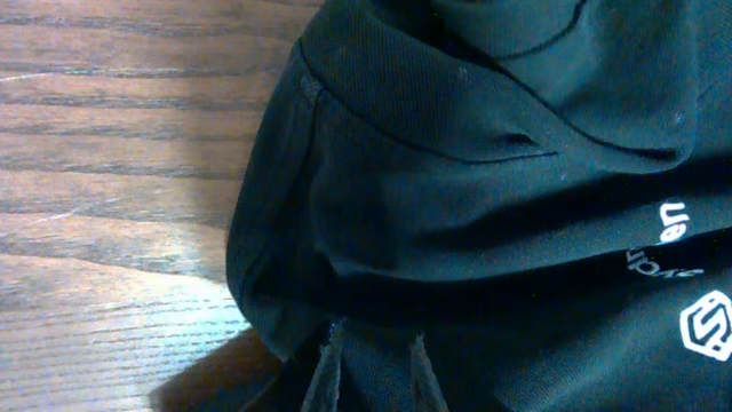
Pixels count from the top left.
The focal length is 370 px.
What's the range from the camera to the surface at column 583, row 262?
Around 132 mm.
Depth reading at the surface at column 236, row 367?
It's 131 mm away.
How far into the scene is the surface at column 603, row 317, counting from the camera?
I'd say 125 mm.
What's the depth to the surface at column 247, row 71?
115 mm from the camera.
